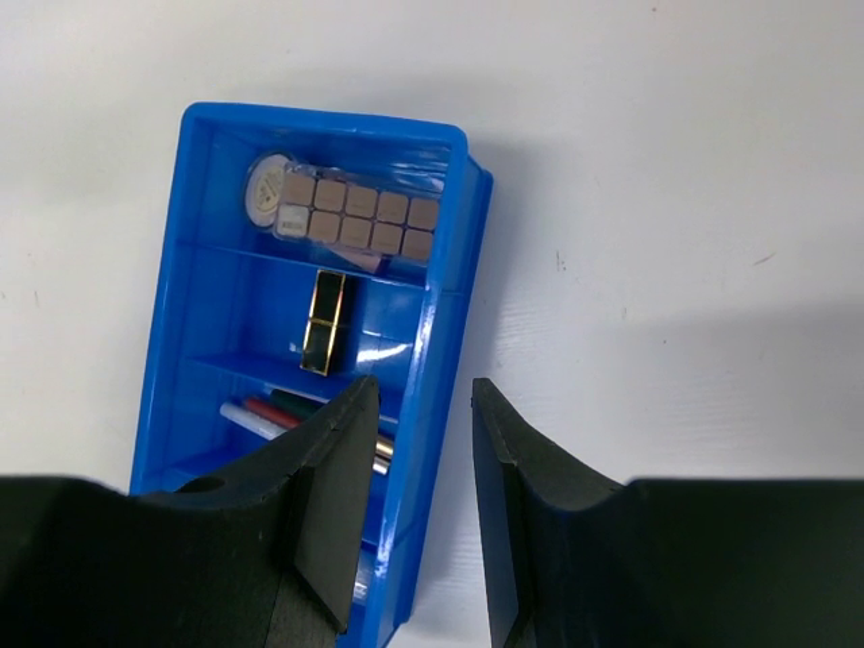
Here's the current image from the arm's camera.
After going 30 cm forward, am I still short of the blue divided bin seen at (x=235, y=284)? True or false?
false
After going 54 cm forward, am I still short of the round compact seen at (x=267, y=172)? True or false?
false
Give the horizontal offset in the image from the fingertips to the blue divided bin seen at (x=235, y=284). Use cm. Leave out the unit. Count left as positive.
+16
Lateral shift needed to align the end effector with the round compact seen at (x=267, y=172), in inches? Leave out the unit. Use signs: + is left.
+5
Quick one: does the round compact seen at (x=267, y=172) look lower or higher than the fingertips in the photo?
higher
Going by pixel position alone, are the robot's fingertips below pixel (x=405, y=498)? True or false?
false
